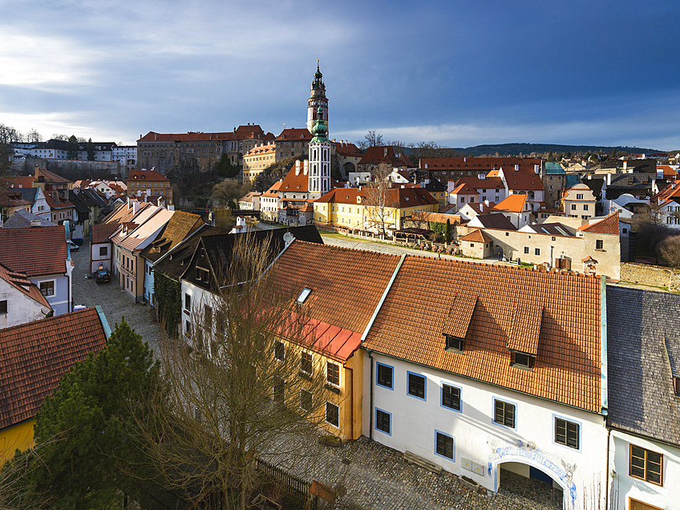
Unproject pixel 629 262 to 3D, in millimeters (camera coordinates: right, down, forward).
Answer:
(32519, 854, 46999)

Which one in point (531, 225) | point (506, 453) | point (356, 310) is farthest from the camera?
point (531, 225)

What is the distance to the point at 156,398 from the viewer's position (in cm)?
879

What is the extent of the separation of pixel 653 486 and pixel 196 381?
439 inches

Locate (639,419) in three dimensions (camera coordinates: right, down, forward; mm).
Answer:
(7367, 4070, 10320)

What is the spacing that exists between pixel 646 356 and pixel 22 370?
16699mm

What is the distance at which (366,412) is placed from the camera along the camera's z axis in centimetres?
1437

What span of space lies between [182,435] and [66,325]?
201 inches

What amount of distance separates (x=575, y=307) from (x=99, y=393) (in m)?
13.0

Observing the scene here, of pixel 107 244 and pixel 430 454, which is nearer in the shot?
pixel 430 454

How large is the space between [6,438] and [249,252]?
295 inches

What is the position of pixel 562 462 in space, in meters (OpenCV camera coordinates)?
(5.91, 5.53, 11.03)

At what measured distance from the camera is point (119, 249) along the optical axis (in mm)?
33758

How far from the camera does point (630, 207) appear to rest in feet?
222

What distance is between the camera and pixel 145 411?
8836 mm

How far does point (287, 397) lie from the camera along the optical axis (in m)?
9.72

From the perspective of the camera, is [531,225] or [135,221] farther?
[531,225]

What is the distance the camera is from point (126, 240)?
1299 inches

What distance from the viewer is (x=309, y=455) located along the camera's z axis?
1120 centimetres

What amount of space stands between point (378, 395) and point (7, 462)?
10.4m

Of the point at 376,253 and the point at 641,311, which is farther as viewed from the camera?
the point at 376,253

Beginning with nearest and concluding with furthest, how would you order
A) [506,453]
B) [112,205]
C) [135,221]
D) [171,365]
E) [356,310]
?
[171,365], [506,453], [356,310], [135,221], [112,205]

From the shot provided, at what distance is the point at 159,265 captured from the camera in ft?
82.9
